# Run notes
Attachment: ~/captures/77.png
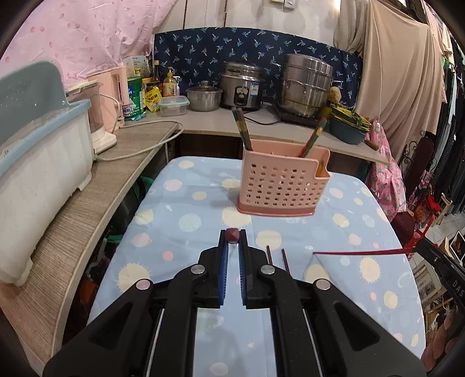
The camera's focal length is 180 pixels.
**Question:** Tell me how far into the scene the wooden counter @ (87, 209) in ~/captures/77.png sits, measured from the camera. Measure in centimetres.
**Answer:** 25.6 cm.

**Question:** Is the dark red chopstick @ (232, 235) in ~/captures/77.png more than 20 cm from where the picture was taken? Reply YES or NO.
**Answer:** NO.

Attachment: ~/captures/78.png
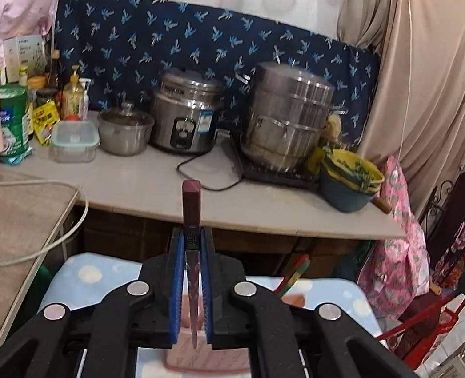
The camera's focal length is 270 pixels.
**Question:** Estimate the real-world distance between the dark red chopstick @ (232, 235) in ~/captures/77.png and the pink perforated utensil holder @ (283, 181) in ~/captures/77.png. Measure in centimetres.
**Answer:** 23.5 cm.

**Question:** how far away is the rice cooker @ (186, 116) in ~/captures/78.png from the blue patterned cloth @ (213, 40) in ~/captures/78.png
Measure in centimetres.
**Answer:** 38.0 cm.

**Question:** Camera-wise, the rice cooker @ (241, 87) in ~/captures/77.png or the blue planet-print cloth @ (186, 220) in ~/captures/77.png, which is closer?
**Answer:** The blue planet-print cloth.

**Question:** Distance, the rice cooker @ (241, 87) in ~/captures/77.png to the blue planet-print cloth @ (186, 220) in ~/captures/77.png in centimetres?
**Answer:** 73.8 cm.

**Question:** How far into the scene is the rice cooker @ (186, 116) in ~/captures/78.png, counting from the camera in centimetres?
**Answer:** 82.3 cm.

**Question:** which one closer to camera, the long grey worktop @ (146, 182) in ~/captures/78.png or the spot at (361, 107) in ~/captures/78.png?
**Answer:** The long grey worktop @ (146, 182) in ~/captures/78.png.

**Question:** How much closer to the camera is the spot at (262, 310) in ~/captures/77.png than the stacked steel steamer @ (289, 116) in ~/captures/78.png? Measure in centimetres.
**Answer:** 55.9 cm.

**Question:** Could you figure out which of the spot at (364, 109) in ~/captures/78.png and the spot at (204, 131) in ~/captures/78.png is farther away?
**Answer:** The spot at (364, 109) in ~/captures/78.png.

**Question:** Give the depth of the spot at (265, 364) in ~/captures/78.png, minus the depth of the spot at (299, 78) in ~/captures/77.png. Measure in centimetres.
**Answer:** -62.8 cm.

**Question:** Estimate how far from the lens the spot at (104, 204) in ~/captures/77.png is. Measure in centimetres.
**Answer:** 27.3 cm.

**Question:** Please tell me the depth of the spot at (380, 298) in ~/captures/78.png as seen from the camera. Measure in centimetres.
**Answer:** 98.4 cm.

